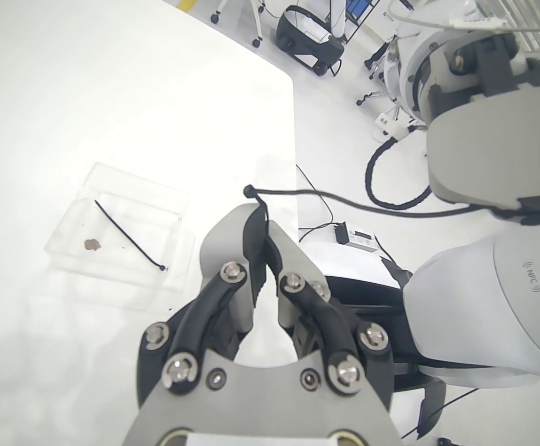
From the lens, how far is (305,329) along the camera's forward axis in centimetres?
8.3

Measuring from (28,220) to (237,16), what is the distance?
2.79 metres

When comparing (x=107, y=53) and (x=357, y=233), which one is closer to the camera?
(x=107, y=53)

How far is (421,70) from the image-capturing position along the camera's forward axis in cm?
17.1

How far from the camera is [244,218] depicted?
0.11 metres

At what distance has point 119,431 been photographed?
16.0cm

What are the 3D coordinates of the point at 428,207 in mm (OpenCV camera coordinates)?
(1544, -148, 2183)

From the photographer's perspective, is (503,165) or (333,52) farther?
(333,52)

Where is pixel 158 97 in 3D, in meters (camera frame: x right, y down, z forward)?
(-0.173, -0.194, 0.332)

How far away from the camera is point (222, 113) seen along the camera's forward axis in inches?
15.40

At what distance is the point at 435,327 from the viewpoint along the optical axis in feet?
1.27

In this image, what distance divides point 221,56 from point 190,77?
13.6 centimetres

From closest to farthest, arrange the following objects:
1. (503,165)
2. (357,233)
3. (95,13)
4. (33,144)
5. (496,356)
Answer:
1. (503,165)
2. (33,144)
3. (496,356)
4. (95,13)
5. (357,233)

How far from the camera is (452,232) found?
2162 millimetres

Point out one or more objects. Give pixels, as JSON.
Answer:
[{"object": "zip tie", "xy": [250, 190]}]

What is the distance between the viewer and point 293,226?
0.36 m

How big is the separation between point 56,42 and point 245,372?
47.3 cm

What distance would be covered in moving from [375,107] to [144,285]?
320.9 cm
